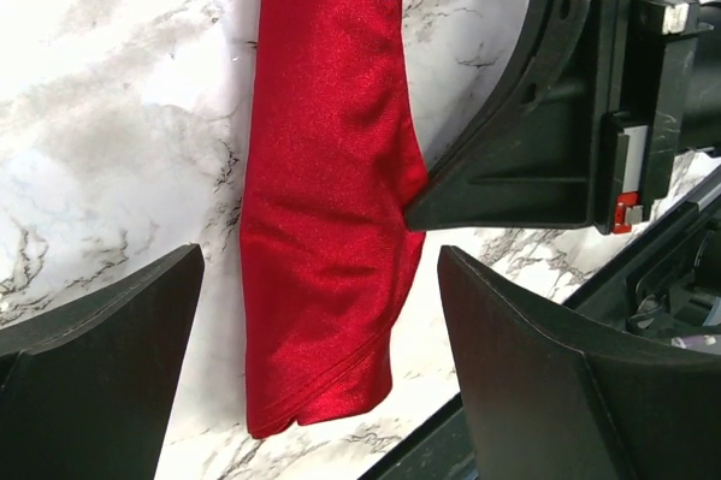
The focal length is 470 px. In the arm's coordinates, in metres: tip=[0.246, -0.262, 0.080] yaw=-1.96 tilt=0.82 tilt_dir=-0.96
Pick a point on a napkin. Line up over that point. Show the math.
Napkin: pixel (330, 179)
Where the gripper would land: (268, 224)
Offset right in the image: about 0.022 m
Offset up in the image: about 0.018 m
Image right, in the arm's axes = (cos(yaw), sin(yaw)) = (cos(-1.96), sin(-1.96)) = (-0.379, -0.925)
Image up, in the arm's axes = (-sin(yaw), cos(yaw)) = (0.925, -0.379)
Move = offset right * image right + offset up * image up = 0.022 * (-0.379, -0.925) + 0.018 * (0.925, -0.379) = (0.008, -0.027) m
Goal = tip + move = (0.246, -0.262) + (0.008, -0.027) = (0.254, -0.289) m
Length of the move = sqrt(0.008^2 + (-0.027)^2) = 0.028 m
Lined up before the move (within 0.02 m)? 0.028 >= 0.02, so no
